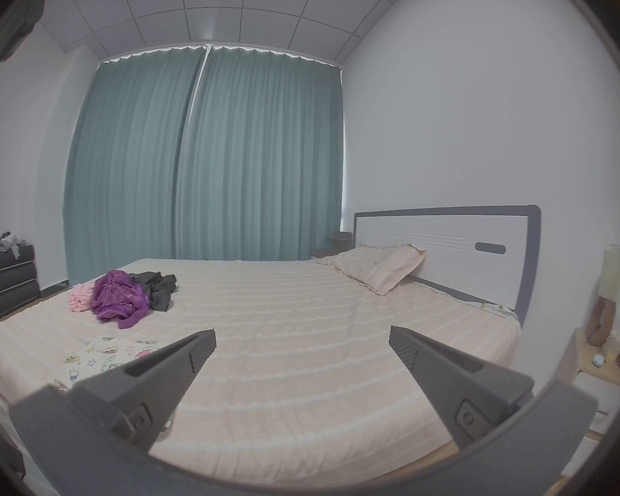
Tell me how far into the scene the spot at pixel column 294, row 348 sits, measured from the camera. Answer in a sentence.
The spot at pixel column 294, row 348 appears at a camera distance of 0.45 m.
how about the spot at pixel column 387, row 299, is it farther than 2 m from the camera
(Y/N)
N.
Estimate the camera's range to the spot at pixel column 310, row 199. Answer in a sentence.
Looking through the camera, the spot at pixel column 310, row 199 is about 1.96 m away.
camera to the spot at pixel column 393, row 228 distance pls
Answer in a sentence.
The distance from the camera to the spot at pixel column 393, row 228 comes out to 1.29 m.
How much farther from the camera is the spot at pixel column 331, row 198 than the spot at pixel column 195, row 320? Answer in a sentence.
The depth of the spot at pixel column 331, row 198 exceeds that of the spot at pixel column 195, row 320 by 1.53 m.
